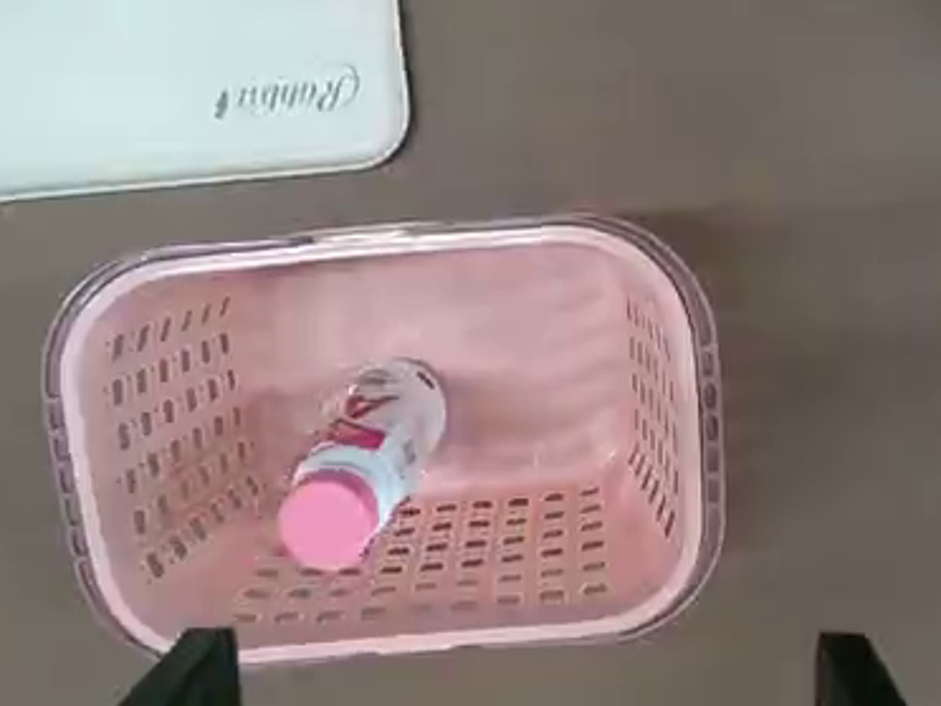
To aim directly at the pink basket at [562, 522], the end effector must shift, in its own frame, down.
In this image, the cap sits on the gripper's left.
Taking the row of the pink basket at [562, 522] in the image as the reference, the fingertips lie below it.
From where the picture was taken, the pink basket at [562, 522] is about 56.3 cm away.
